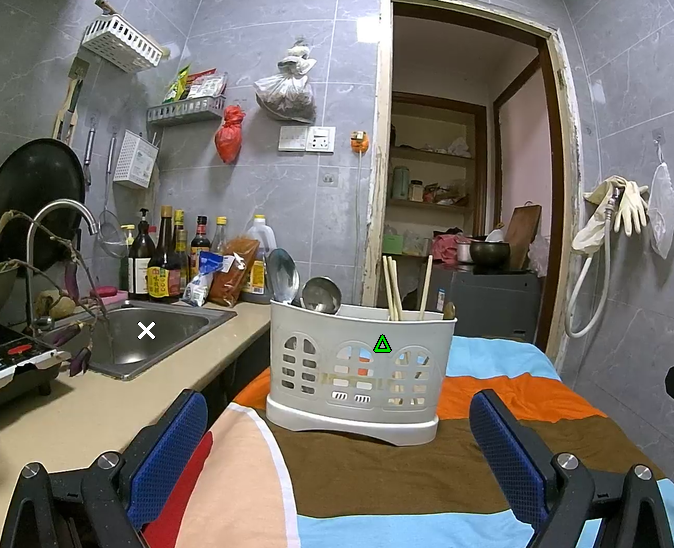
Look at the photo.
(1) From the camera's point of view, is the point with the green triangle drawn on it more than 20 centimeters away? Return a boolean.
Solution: True
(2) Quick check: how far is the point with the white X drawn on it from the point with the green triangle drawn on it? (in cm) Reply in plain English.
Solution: It comes to 69.8 centimeters.
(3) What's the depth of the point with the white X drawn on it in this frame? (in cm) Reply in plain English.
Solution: It's roughly 71.7 centimeters from the lens.
